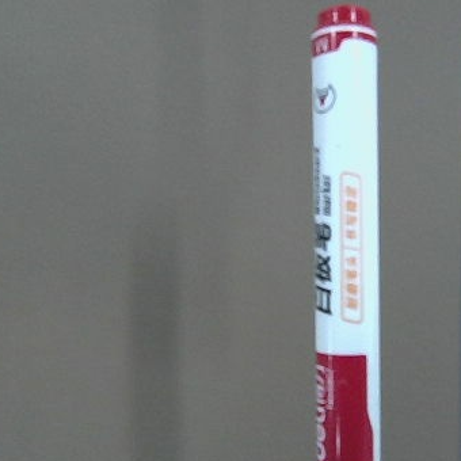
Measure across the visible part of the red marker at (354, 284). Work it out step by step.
Actual size ≈ 1.3 cm
Opposite edges: (314, 285), (378, 284)
Size in pixels = √((378 − 314)² + (285 − 284)²) = 64 px
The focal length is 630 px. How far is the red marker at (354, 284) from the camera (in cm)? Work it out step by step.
Depth = focal length × actual size / size in pixels = 630 × 1.3 / 64 = 12.8 cm
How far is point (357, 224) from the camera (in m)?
0.13
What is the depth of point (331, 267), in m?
0.13
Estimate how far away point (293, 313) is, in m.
0.25
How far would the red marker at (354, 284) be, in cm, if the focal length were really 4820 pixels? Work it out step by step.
Depth = focal length × actual size / size in pixels = 4820 × 1.3 / 64 = 97.9 cm
